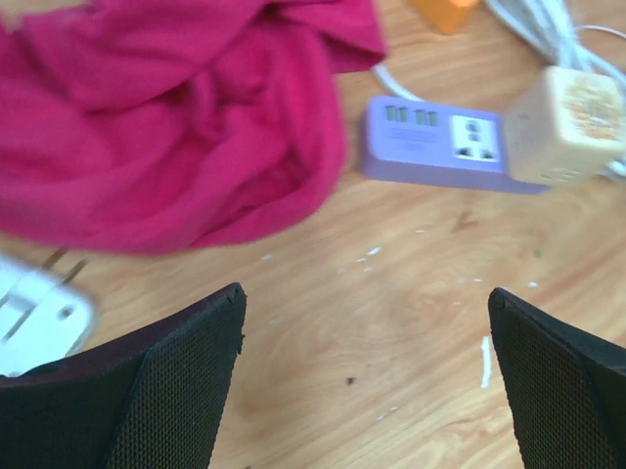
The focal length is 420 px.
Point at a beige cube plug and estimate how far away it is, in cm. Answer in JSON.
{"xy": [564, 121], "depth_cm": 24.7}
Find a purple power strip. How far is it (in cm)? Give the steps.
Location: (435, 142)
Endpoints: (453, 187), (461, 107)
Size in pixels = √((461 - 453)² + (187 - 107)²) = 80 px
Real size ≈ 5.7 cm
Distance = focal length × real size / size in pixels = 420 × 5.7 / 80 = 29.9 cm
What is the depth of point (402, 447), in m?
0.254
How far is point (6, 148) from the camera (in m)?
0.200
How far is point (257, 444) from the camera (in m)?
0.232
